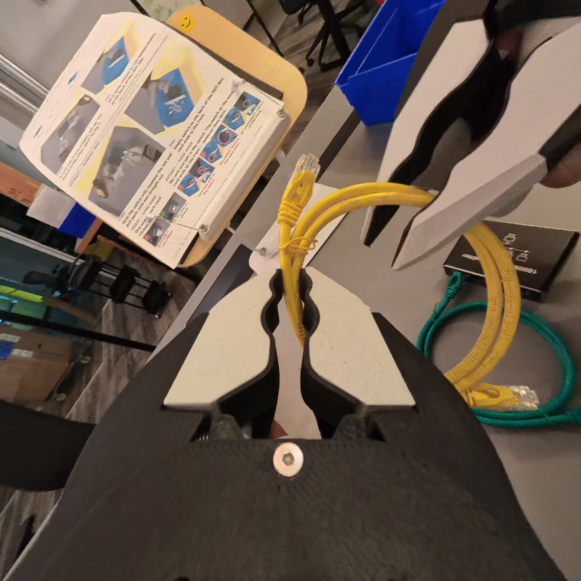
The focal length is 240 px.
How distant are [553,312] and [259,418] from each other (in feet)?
1.130

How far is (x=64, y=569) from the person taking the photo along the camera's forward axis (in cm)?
3.7

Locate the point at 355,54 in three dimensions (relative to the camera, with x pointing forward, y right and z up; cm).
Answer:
(43.4, 11.6, 42.1)

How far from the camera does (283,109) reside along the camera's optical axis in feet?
1.081

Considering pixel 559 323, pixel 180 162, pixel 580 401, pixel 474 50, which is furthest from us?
pixel 180 162

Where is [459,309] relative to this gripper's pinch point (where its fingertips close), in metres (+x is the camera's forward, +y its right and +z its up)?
(0.112, 0.176, -0.031)

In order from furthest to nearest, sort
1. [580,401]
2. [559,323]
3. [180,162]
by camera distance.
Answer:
[180,162] → [559,323] → [580,401]

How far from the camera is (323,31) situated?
228.2 cm

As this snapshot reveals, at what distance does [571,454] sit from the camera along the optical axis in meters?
0.183

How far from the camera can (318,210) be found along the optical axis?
0.123 meters

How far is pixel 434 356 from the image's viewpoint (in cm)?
26.3

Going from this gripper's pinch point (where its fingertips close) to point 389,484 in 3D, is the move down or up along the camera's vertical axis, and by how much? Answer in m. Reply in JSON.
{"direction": "down", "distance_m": 0.047}

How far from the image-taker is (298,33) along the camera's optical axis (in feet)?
10.785

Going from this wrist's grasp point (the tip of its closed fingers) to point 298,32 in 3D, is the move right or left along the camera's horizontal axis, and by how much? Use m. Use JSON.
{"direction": "right", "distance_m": 0.105}

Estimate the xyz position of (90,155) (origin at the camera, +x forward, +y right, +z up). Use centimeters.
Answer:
(35.7, -29.4, 19.7)

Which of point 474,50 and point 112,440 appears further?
point 474,50

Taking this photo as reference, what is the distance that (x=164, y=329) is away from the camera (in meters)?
2.215

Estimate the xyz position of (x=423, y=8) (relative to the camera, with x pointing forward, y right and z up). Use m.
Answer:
(0.437, 0.238, 0.506)

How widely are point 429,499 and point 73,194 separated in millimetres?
496

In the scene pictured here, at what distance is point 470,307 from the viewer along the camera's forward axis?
25.2cm

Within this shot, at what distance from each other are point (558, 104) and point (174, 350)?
0.488ft

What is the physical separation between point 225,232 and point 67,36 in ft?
10.538

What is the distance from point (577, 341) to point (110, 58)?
26.39 inches

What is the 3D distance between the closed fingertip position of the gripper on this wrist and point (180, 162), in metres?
0.317

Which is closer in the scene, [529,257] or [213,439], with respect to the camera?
[213,439]

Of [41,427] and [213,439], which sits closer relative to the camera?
[213,439]

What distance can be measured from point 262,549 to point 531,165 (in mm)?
131
